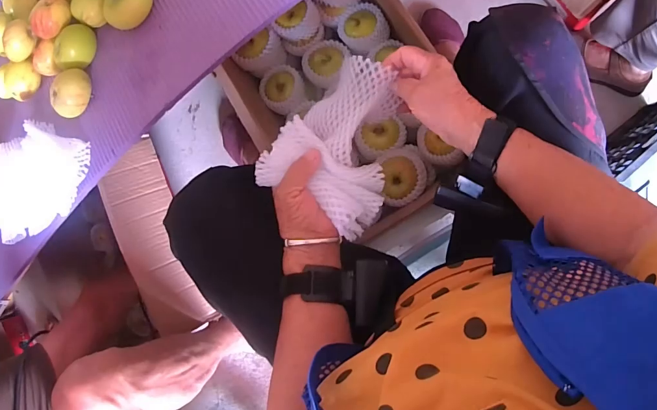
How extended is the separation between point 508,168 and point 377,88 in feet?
0.515

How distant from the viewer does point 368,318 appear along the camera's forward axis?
0.394m

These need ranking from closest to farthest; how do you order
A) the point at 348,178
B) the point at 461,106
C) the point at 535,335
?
the point at 535,335, the point at 461,106, the point at 348,178

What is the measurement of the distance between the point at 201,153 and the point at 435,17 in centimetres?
59.7

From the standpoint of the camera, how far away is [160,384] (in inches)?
18.61

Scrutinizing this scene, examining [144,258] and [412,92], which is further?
[144,258]

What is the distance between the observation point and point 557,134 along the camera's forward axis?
12.93 inches

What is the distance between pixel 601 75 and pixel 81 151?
3.046 ft

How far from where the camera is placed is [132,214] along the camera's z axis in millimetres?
670

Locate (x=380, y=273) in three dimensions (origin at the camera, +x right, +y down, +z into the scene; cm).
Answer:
(5.3, 7.1, 40.6)

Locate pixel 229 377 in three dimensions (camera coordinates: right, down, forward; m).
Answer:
(-0.256, 0.436, 0.918)

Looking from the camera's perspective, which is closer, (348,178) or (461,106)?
(461,106)

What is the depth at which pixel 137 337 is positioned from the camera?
83.6 centimetres

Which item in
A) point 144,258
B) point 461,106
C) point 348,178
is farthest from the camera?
point 144,258

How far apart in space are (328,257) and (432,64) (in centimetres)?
21.8

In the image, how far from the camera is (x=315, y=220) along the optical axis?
1.308ft

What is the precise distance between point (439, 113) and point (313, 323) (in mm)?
227

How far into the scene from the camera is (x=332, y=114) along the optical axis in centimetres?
41.1

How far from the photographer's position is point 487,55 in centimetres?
36.5

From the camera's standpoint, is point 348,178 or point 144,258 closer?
point 348,178

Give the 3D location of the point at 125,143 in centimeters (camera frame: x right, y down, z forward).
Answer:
(-24.8, -7.0, 43.5)

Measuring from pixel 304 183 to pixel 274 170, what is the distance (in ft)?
0.116

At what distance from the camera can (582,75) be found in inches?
12.42
